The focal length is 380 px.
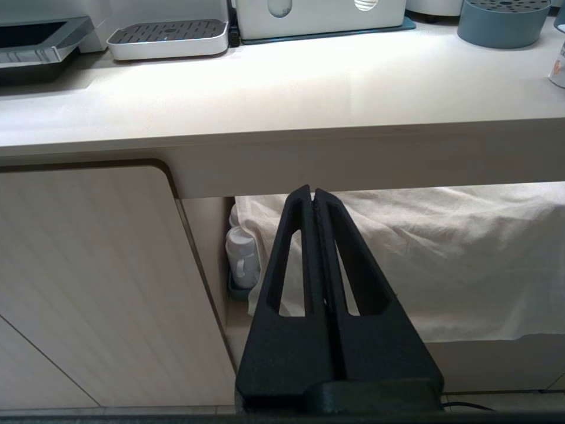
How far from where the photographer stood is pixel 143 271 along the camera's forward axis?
62.0 cm

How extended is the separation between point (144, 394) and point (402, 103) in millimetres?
972

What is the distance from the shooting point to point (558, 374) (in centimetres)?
97.6

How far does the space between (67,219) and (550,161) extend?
647 millimetres

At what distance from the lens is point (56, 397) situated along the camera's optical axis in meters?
1.045

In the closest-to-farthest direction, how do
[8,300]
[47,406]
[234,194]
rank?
[234,194]
[8,300]
[47,406]

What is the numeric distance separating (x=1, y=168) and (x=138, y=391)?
0.740 metres

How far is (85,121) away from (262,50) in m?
0.298

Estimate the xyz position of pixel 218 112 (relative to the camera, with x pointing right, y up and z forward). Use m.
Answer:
(-0.081, 0.125, 0.485)

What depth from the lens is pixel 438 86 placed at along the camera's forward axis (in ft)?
1.655

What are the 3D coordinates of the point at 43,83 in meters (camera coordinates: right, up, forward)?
(-0.366, 0.197, 0.581)

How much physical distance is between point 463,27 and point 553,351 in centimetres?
75.5

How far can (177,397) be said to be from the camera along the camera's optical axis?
1024 millimetres

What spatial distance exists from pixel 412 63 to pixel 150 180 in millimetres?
404

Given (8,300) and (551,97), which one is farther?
(8,300)

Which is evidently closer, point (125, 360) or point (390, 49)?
point (390, 49)

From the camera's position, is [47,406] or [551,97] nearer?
[551,97]

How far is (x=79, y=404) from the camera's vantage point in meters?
1.084

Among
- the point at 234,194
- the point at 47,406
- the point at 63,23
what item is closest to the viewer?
the point at 234,194

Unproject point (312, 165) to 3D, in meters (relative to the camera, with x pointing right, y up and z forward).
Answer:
(0.037, 0.058, 0.483)

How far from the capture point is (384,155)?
472mm

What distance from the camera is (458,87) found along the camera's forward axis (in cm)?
50.2

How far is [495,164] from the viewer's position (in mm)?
485
